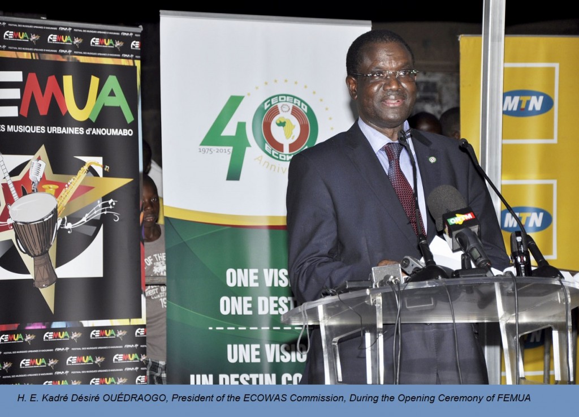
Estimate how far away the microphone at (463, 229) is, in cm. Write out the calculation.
Opposite edges: (434, 188), (487, 274)
Physical size parallel to the image plane ≈ 20.9 cm
Size in pixels = √((487 − 434)² + (274 − 188)²) = 101 px
Focal length ≈ 1640 px
Depth = focal length × physical size ÷ size in pixels = 1640 × 20.9 ÷ 101 = 339.4 cm
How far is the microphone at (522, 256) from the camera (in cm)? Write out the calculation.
Opposite edges: (517, 231), (523, 276)
Physical size parallel to the image plane ≈ 9.7 cm
Size in pixels = √((523 − 517)² + (276 − 231)²) = 45 px
Depth = focal length × physical size ÷ size in pixels = 1640 × 9.7 ÷ 45 = 353.5 cm
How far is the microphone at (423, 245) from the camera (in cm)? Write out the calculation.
Opposite edges: (401, 130), (445, 278)
Physical size parallel to the image plane ≈ 31.5 cm
Size in pixels = √((445 − 401)² + (278 − 130)²) = 154 px
Depth = focal length × physical size ÷ size in pixels = 1640 × 31.5 ÷ 154 = 335.5 cm
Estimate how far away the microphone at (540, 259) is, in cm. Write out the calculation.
Opposite edges: (526, 235), (562, 278)
Physical size parallel to the image plane ≈ 11.8 cm
Size in pixels = √((562 − 526)² + (278 − 235)²) = 56 px
Depth = focal length × physical size ÷ size in pixels = 1640 × 11.8 ÷ 56 = 345.6 cm
